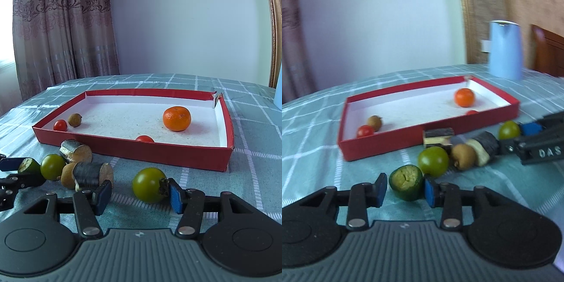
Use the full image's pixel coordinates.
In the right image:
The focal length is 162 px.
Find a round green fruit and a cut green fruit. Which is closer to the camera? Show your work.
Round green fruit: pixel (433, 161), depth ≈ 16.2 cm
Cut green fruit: pixel (407, 185), depth ≈ 13.4 cm
Compare the depths: 13.4 < 16.2
Closer: cut green fruit
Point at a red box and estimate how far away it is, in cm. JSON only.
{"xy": [409, 138], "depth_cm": 21.5}
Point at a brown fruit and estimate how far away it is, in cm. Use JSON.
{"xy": [464, 156], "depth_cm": 16.3}
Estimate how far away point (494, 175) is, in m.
0.158
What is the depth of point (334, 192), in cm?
8.9
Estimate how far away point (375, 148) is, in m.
0.211
